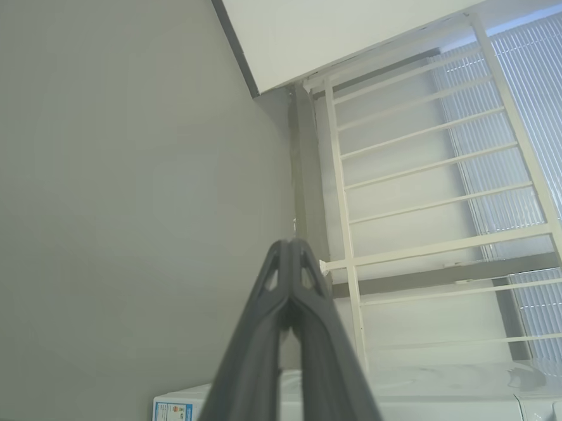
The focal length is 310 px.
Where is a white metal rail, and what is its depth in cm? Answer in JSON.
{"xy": [550, 229], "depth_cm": 93.3}
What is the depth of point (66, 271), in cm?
56.0
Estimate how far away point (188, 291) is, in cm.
77.9
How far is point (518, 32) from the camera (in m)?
1.227
